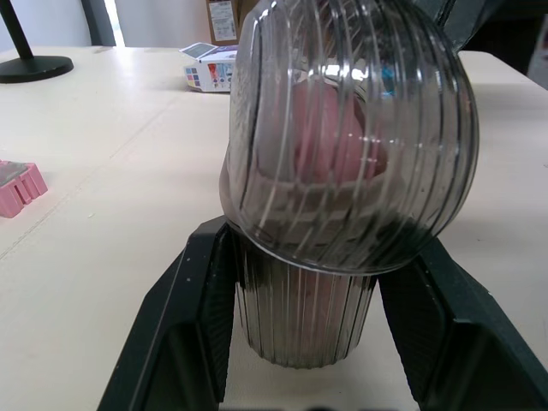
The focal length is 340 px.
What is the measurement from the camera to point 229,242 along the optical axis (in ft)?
0.279

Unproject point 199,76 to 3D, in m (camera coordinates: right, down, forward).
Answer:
(-0.082, -0.136, 0.357)

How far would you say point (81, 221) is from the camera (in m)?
0.192

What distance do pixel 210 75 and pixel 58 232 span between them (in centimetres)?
23.3

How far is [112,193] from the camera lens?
0.699 feet

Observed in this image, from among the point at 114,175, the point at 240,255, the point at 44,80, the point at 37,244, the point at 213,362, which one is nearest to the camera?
the point at 213,362

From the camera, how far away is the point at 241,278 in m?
0.095

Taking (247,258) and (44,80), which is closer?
(247,258)

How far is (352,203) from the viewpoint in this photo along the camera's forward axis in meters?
0.063

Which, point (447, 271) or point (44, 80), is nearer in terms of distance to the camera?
point (447, 271)

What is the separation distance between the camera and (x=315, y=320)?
9.1cm

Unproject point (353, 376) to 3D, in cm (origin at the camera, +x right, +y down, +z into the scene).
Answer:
(2.5, 5.5, 10.6)

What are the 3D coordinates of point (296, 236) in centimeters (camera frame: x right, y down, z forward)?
(0.4, 0.6, 6.6)

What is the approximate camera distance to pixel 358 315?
9.7 cm

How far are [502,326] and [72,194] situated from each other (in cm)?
23.2

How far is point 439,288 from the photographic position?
0.208 feet

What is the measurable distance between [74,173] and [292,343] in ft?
0.684

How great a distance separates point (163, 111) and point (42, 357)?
0.250m

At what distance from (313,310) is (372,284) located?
17 mm

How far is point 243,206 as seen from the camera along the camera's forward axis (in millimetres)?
68

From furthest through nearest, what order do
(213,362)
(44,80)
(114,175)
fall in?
(44,80) → (114,175) → (213,362)

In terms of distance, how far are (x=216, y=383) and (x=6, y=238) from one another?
0.578 ft

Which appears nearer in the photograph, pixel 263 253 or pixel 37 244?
pixel 263 253
